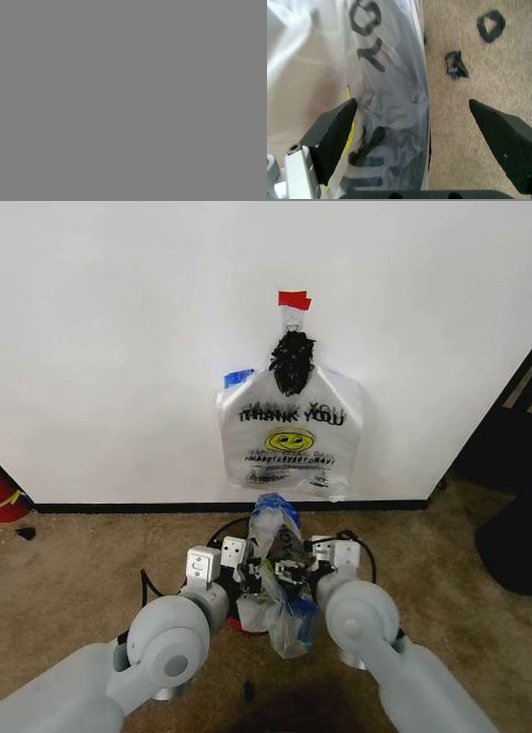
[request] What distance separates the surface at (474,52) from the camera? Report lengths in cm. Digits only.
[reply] 34.8
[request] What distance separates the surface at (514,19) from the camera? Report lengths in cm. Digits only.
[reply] 33.9
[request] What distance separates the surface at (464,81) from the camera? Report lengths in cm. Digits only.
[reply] 34.2
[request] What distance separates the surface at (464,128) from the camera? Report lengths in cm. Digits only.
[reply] 32.6
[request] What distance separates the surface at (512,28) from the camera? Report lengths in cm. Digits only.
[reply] 33.7
